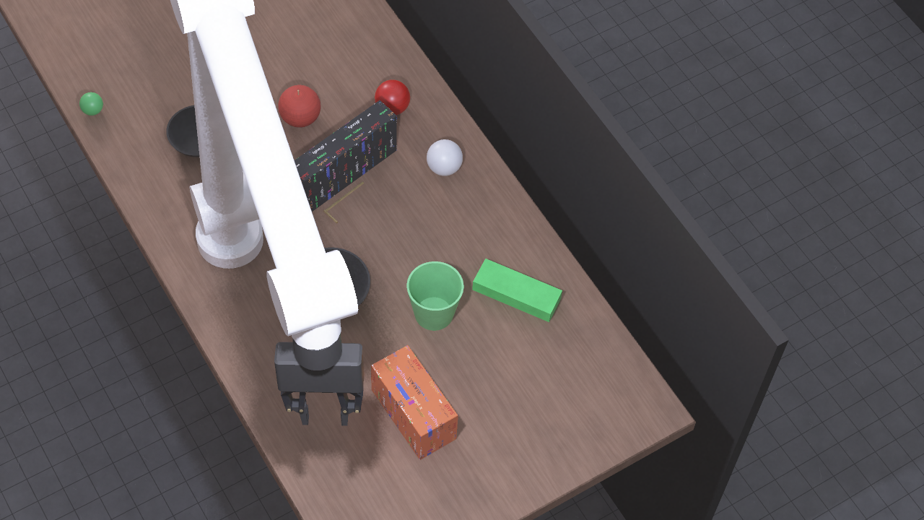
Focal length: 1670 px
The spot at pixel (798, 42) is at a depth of three hundred eighty-six centimetres.
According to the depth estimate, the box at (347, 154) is two hundred fifty-five centimetres from the camera.
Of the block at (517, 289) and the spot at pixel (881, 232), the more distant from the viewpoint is the spot at pixel (881, 232).
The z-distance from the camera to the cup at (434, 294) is two hundred fifty-one centimetres.
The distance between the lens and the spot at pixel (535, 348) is two hundred forty-eight centimetres.
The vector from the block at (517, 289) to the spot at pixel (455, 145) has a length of twenty-six centimetres.
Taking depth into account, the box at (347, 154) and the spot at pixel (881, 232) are one hundred fifty-one centimetres apart.
